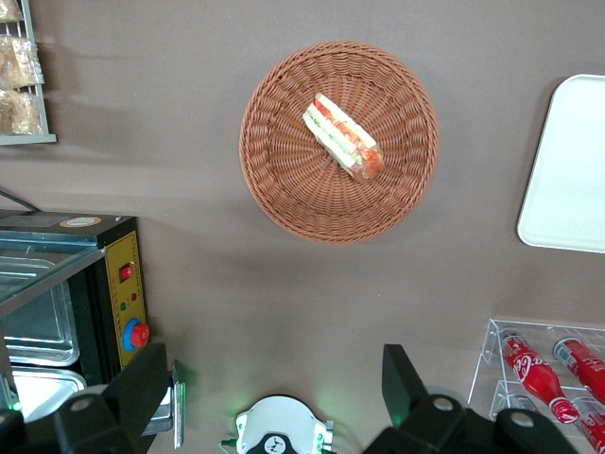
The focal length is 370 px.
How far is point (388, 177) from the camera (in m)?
0.589
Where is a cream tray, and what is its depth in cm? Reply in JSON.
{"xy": [567, 170], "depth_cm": 57.3}
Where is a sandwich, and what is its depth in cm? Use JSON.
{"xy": [342, 137], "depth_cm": 48.8}
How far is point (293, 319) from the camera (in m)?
0.692
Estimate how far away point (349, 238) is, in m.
0.578
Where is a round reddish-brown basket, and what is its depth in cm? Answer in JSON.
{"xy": [273, 180], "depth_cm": 59.7}
